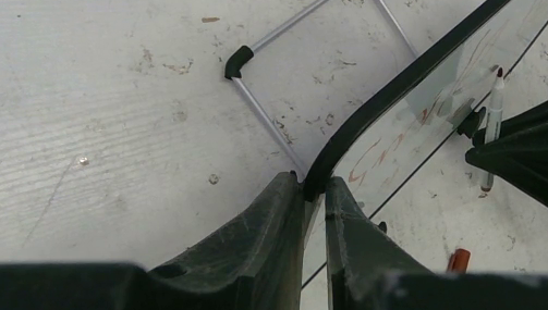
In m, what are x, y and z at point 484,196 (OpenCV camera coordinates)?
(0.190, 0.037, 0.407)

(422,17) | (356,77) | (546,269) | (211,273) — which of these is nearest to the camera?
(211,273)

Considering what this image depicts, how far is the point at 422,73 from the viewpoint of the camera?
0.13 metres

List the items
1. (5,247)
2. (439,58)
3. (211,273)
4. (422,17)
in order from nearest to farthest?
(211,273)
(439,58)
(5,247)
(422,17)

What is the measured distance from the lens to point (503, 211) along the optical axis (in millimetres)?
415

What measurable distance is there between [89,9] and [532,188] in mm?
326

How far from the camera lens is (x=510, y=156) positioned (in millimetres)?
324

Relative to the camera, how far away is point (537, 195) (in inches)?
12.91

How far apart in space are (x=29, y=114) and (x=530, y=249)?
1.376ft

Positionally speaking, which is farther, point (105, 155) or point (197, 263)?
point (105, 155)

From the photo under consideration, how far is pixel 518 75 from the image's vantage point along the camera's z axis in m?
0.44

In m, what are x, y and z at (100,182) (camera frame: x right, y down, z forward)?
(-0.101, 0.016, 0.292)

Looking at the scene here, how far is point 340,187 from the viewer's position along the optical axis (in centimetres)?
12.5

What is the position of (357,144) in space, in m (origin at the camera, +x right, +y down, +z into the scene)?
(0.026, -0.003, 0.144)

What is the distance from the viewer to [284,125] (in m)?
0.34

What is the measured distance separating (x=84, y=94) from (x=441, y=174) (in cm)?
27.9

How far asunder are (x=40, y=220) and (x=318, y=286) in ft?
0.59

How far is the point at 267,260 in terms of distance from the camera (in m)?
0.08

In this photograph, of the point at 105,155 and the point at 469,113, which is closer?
the point at 105,155

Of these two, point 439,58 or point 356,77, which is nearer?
point 439,58

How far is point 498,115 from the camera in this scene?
13.39 inches

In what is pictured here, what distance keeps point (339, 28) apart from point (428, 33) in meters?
0.09

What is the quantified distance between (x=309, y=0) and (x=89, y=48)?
16.2 cm
